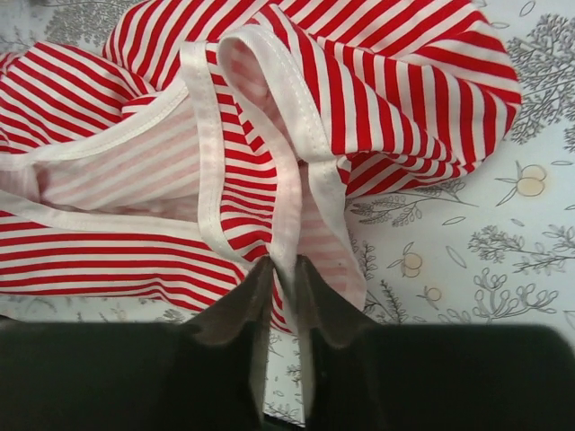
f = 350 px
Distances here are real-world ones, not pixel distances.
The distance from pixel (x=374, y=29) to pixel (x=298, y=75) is 0.065 meters.
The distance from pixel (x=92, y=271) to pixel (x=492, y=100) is 0.253 meters.
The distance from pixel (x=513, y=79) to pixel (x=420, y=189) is 0.064 meters.
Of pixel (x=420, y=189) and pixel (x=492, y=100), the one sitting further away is pixel (x=420, y=189).
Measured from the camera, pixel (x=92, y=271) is 0.240 meters away.
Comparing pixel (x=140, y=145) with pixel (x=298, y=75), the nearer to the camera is pixel (x=298, y=75).
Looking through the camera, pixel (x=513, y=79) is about 0.149 meters away.
